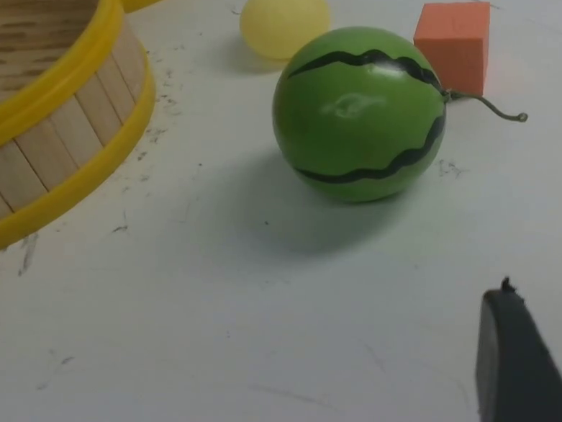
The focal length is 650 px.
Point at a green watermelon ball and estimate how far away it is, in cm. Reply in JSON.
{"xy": [357, 97], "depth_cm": 25.5}
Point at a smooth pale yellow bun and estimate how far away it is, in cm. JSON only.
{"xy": [287, 12], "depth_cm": 38.0}
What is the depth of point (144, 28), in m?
0.460
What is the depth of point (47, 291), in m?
0.300
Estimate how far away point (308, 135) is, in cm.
26.3
